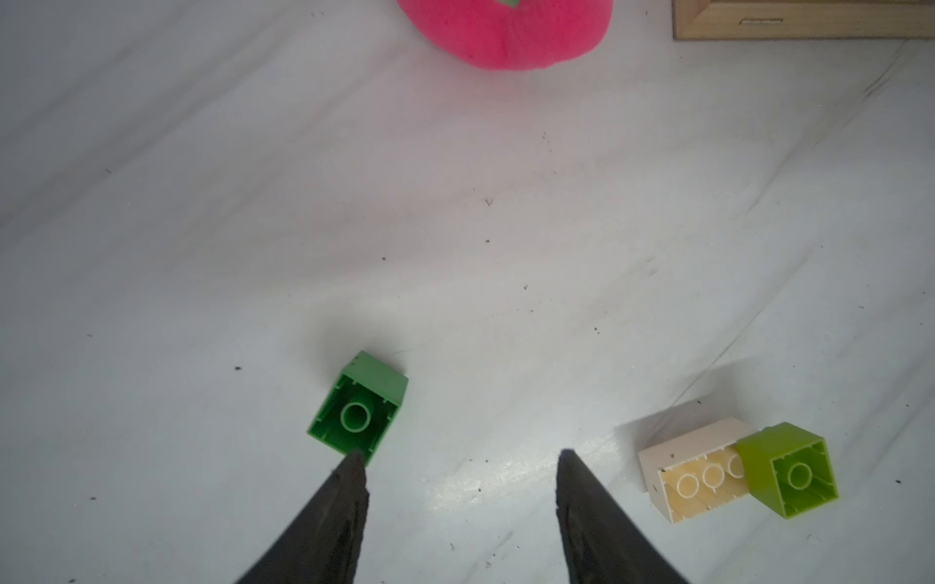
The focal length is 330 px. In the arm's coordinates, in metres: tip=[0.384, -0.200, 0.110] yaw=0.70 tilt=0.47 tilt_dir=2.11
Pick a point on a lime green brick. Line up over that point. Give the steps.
Lime green brick: pixel (784, 455)
Where the gripper would land: (450, 374)
Offset right in the picture ≈ 0.169 m
Offset up in the picture ≈ -0.032 m
Picture right, in the arm's axes = (cos(yaw), sin(yaw)) = (cos(0.70), sin(0.70)) = (0.765, 0.644)
Picture up, in the arm's axes = (-sin(yaw), cos(yaw)) = (-0.644, 0.765)
Move = offset right × picture right + offset up × picture up = 0.169 × (0.765, 0.644) + (-0.032) × (-0.644, 0.765) = (0.150, 0.084) m
Target = tip + move = (0.384, -0.200) + (0.150, 0.084) = (0.534, -0.116) m
Distance to move = √(0.150² + 0.084²) = 0.172 m
Lined up already (within 0.02 m)? 0.172 ≥ 0.02, so no
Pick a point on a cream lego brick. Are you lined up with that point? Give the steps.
Cream lego brick: pixel (693, 467)
Where the gripper would land: (450, 374)
Offset right in the picture ≈ 0.135 m
Offset up in the picture ≈ -0.046 m
Picture right, in the arm's axes = (cos(yaw), sin(yaw)) = (cos(0.70), sin(0.70)) = (0.765, 0.644)
Picture up, in the arm's axes = (-sin(yaw), cos(yaw)) = (-0.644, 0.765)
Move = offset right × picture right + offset up × picture up = 0.135 × (0.765, 0.644) + (-0.046) × (-0.644, 0.765) = (0.133, 0.052) m
Target = tip + move = (0.384, -0.200) + (0.133, 0.052) = (0.517, -0.148) m
Distance to move = √(0.133² + 0.052²) = 0.143 m
Lined up (within 0.02 m)? 0.143 ≥ 0.02, so no
